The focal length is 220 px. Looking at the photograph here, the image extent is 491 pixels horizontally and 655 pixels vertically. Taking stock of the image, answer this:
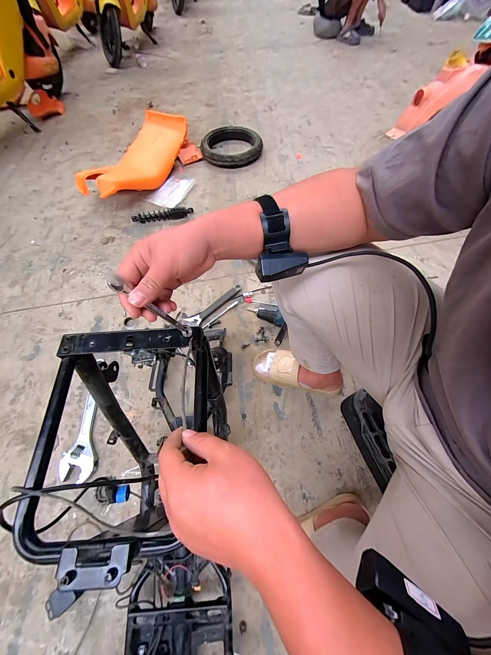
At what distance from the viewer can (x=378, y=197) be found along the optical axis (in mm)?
266

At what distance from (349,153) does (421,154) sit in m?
1.464

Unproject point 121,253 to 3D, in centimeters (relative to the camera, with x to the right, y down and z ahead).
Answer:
(-54.9, -32.7, 98.8)

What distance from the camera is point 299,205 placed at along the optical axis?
11.34 inches

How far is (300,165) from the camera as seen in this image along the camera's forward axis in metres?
1.290

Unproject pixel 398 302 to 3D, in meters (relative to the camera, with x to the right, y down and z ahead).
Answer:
(0.235, -0.038, 0.343)

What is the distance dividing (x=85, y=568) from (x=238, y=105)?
228.6cm

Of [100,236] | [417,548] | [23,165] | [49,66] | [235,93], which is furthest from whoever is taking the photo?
[235,93]

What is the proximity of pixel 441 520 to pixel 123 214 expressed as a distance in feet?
4.645

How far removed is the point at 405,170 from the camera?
0.241 m

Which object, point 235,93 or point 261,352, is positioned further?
point 235,93

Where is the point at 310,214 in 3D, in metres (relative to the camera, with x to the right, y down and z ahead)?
(0.083, -0.146, 0.288)

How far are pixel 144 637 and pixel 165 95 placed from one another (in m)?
2.719

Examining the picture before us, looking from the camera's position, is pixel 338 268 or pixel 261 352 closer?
pixel 338 268

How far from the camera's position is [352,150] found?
133.4 cm

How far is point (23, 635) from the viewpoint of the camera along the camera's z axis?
0.490 m

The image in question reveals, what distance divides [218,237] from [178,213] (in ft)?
3.093

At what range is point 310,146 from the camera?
1.383 metres

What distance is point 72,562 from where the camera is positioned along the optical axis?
8.94 inches

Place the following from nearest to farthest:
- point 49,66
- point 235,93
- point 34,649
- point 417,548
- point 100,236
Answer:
1. point 417,548
2. point 34,649
3. point 100,236
4. point 49,66
5. point 235,93

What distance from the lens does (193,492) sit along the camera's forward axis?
0.584 ft

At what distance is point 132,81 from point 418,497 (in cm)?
282.6

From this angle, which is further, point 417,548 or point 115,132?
point 115,132
